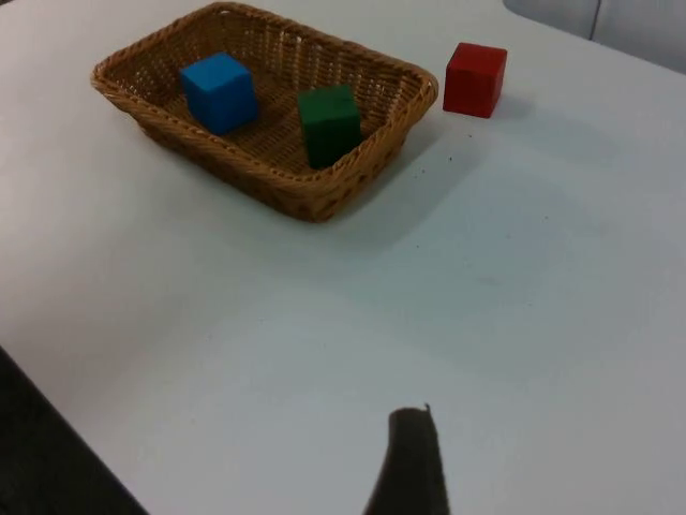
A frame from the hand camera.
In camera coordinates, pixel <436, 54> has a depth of 0.74 m.
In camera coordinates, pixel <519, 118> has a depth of 0.65 m.
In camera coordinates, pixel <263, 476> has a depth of 0.41 m.
